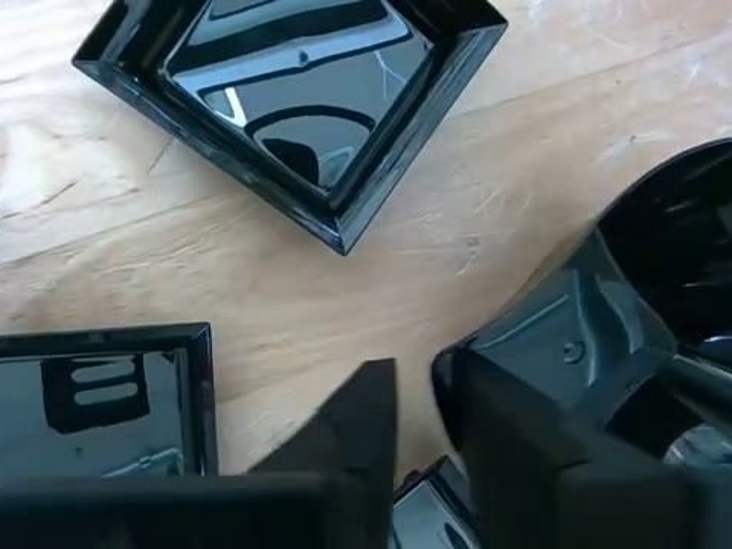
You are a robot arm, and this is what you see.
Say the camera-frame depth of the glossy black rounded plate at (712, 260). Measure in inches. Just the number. 4.6
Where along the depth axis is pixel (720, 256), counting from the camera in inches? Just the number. 4.5
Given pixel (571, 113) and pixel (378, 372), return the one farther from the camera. pixel (571, 113)
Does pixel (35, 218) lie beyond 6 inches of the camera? No
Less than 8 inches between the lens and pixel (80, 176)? Yes
